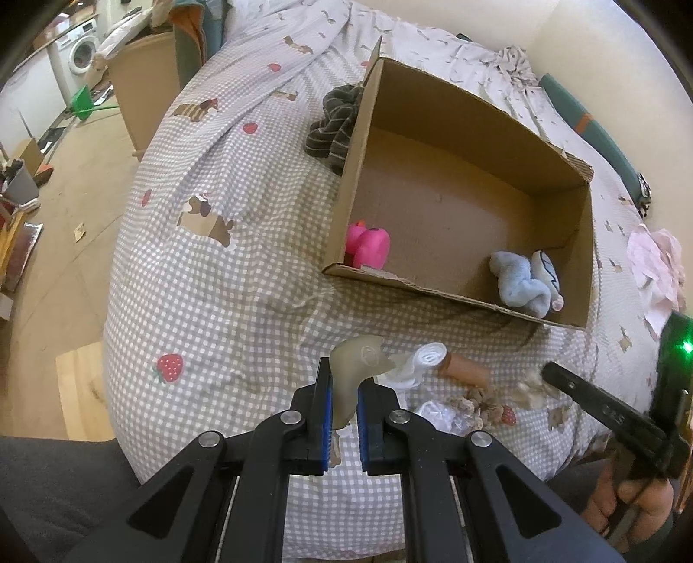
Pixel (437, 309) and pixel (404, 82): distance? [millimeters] Estimated: 212 mm.
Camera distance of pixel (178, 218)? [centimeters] Somewhere near 21.9 cm.
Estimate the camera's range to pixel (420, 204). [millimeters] Somewhere near 266 mm.
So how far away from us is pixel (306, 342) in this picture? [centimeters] It's about 20.1 cm away.
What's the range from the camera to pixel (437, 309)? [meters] Roughly 0.237 m.
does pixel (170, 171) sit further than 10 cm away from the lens Yes
